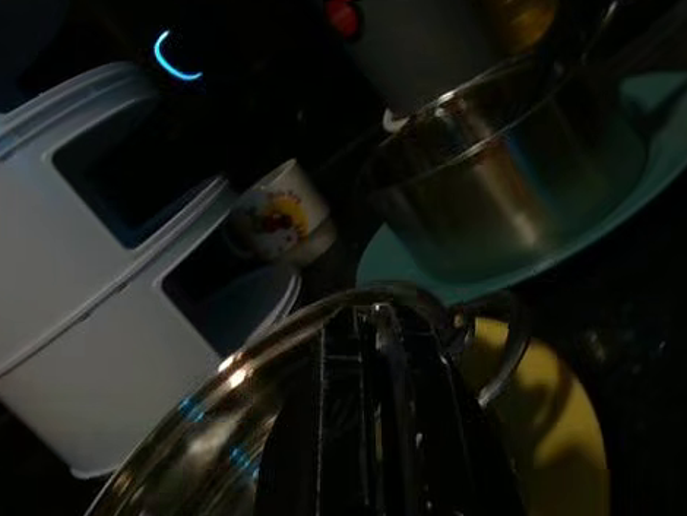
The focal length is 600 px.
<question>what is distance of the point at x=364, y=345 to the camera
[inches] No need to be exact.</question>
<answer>The point at x=364, y=345 sits about 4 in away.</answer>
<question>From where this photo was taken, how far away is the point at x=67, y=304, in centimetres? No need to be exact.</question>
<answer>I'd say 36 cm.</answer>
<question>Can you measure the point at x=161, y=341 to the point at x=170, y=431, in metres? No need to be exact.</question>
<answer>That's roughly 0.13 m.</answer>
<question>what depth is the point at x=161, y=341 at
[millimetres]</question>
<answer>The point at x=161, y=341 sits about 380 mm away.</answer>
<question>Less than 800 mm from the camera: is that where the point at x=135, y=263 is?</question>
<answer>Yes.</answer>
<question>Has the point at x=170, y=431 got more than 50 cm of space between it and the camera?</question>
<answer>No.</answer>
